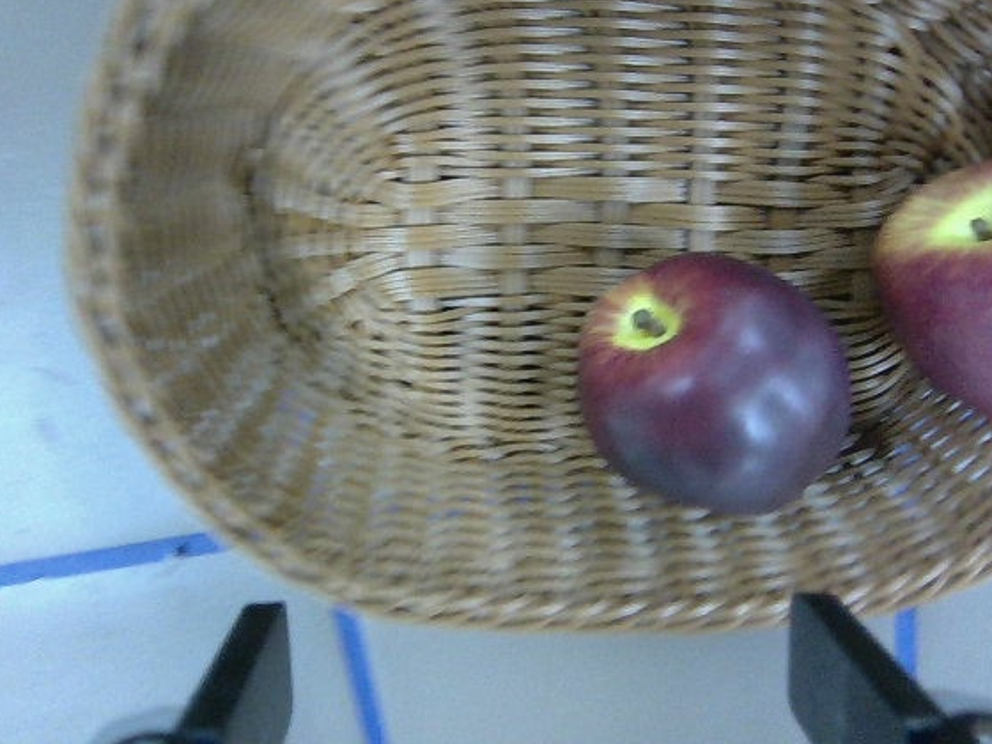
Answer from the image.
(1) to point at the red apple at (714, 381) how must the gripper move in left right and up down
Answer in a sentence.
Solution: Shift it 5.7 centimetres right and 3.2 centimetres up.
(2) find the forward offset of the red apple at (714, 381) from the fingertips along the gripper's axis
Tell me briefly.
Solution: 8.3 centimetres more.
